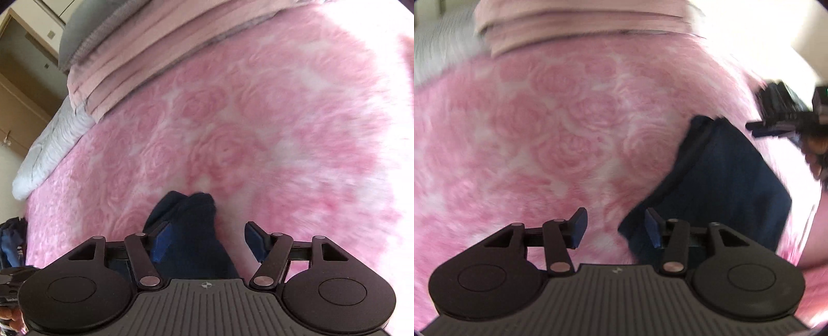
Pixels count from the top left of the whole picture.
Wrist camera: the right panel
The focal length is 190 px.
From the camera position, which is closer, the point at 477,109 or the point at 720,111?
the point at 477,109

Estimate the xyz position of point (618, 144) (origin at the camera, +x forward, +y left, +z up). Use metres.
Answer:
(0.315, 0.004, 0.044)

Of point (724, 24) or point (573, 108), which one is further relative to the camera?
point (724, 24)

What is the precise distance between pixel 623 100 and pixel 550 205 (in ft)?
0.839

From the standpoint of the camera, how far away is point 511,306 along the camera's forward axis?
0.038 metres

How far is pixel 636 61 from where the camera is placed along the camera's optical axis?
48.0 centimetres

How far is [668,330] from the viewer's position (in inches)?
1.37

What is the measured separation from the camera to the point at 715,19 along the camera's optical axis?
2.295 feet

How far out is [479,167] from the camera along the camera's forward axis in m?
0.244

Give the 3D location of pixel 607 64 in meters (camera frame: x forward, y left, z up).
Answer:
(0.447, 0.036, 0.279)

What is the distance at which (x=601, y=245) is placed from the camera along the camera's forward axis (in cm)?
22.3

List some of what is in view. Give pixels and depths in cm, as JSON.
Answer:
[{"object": "pink rose blanket", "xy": [543, 129], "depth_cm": 30.5}]

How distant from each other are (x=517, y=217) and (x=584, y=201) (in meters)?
0.094

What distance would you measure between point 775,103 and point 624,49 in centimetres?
53.9

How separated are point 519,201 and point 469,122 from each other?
0.215 meters

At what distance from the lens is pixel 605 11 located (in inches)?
17.00

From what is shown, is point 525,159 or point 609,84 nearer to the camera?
point 525,159

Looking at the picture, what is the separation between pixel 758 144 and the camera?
40.1 centimetres
